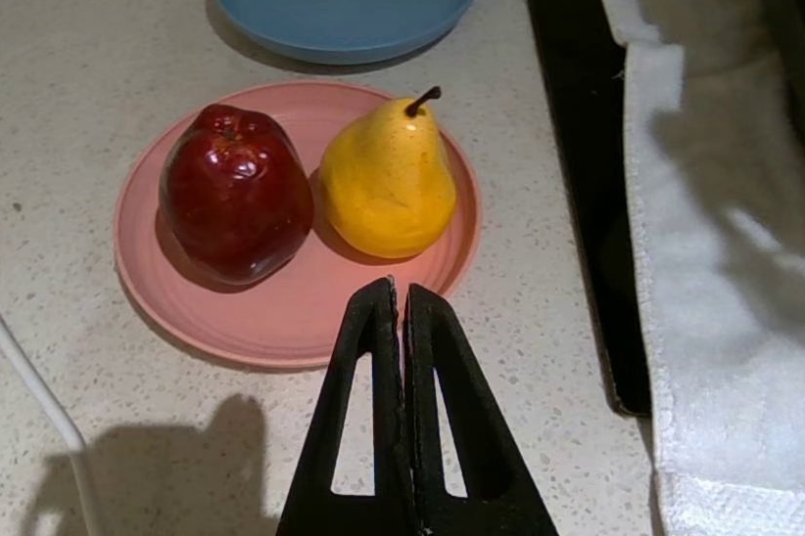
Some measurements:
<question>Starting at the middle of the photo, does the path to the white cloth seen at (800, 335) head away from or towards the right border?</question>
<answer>Towards</answer>
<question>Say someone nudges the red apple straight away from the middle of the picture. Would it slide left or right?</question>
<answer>Left</answer>
